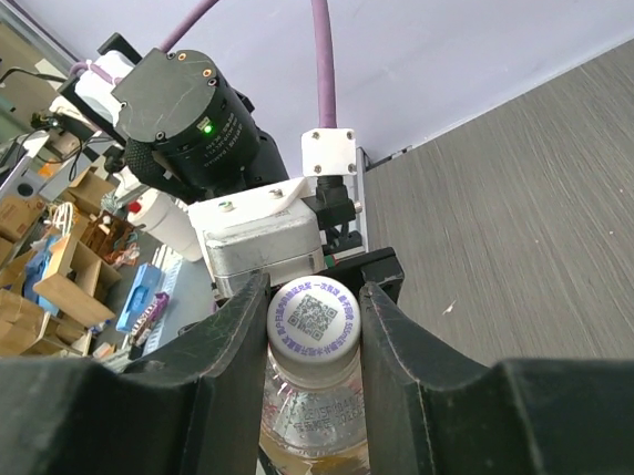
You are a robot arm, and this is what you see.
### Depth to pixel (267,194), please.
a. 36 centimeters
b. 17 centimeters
b

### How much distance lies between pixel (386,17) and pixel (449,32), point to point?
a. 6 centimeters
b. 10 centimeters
b

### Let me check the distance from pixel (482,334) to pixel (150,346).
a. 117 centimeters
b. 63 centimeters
b

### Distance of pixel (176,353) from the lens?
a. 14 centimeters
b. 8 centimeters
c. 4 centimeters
b

